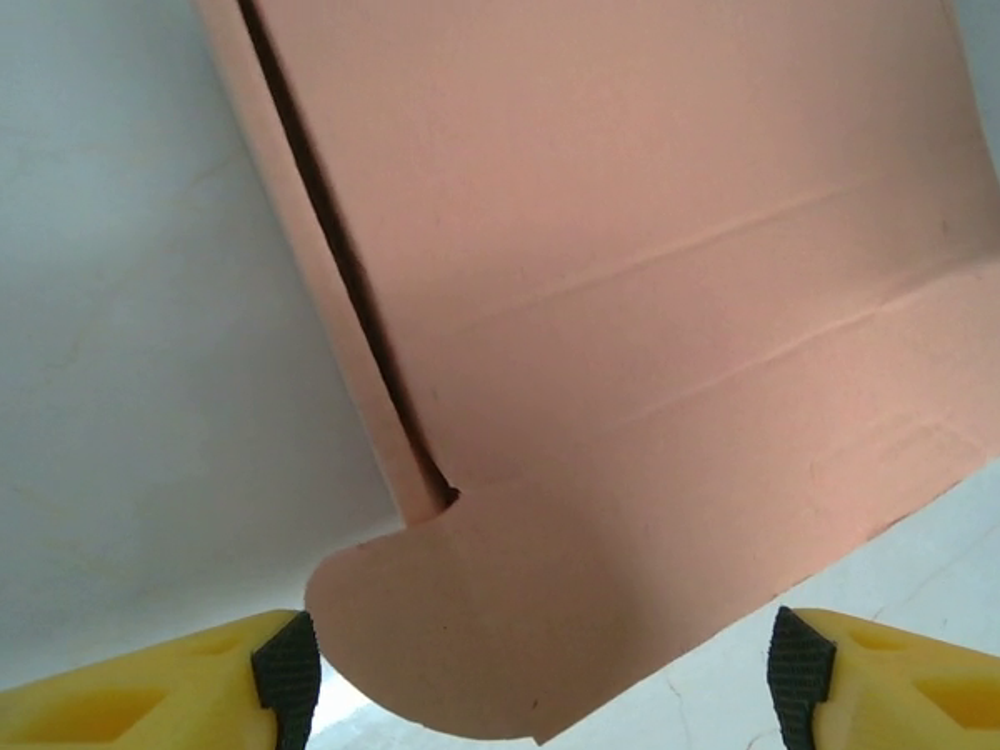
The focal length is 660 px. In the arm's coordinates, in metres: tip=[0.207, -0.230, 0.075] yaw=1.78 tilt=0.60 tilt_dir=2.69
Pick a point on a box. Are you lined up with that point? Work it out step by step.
Box: pixel (635, 252)
Where the gripper would land, going straight down: (523, 624)
Error right in the picture ≈ 0.023 m
Error up in the picture ≈ 0.061 m
Picture right, in the arm's axes = (cos(yaw), sin(yaw)) = (cos(1.78), sin(1.78)) = (-0.208, 0.978)
Picture up, in the arm's axes = (-sin(yaw), cos(yaw)) = (-0.978, -0.208)
Move = error right × picture right + error up × picture up = 0.023 × (-0.208, 0.978) + 0.061 × (-0.978, -0.208) = (-0.064, 0.010) m
Goal = tip + move = (0.207, -0.230) + (-0.064, 0.010) = (0.143, -0.220) m
Distance to move = √((-0.064)² + 0.010²) = 0.065 m
Lined up (within 0.02 m)? 0.065 ≥ 0.02, so no
